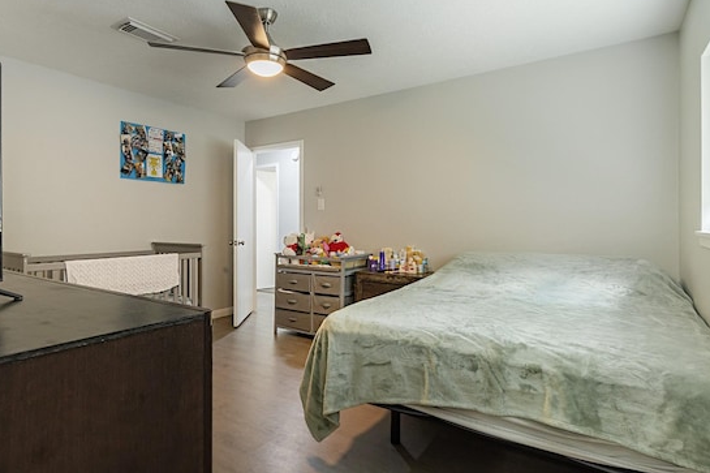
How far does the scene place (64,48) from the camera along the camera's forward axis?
292 centimetres

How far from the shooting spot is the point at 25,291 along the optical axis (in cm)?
120

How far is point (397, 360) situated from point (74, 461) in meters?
1.25

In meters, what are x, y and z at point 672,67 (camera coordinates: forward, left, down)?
(2.86, -2.21, -1.18)

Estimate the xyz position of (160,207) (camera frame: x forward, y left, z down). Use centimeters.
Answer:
(420, 209, -31)

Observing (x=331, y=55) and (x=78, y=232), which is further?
(x=78, y=232)

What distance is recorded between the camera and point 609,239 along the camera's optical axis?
3087 mm

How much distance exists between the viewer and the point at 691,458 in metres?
1.22

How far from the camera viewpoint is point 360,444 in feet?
6.82

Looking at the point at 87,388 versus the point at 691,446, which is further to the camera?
the point at 691,446

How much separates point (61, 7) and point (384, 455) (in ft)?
10.4

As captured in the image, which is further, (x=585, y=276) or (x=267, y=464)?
(x=585, y=276)

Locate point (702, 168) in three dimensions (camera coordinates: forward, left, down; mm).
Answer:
(2196, -1846, -362)

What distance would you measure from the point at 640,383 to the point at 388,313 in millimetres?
1018

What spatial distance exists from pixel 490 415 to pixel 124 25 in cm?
306

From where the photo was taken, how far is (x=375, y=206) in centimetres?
420

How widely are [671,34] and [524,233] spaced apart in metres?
1.69

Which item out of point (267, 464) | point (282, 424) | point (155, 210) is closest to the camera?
point (267, 464)

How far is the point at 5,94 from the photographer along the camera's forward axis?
3.04 meters

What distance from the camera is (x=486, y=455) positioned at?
2000 mm

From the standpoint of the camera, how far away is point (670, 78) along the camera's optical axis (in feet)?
9.40

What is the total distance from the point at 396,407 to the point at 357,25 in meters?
2.32

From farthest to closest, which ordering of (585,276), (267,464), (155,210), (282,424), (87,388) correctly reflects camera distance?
(155,210), (585,276), (282,424), (267,464), (87,388)
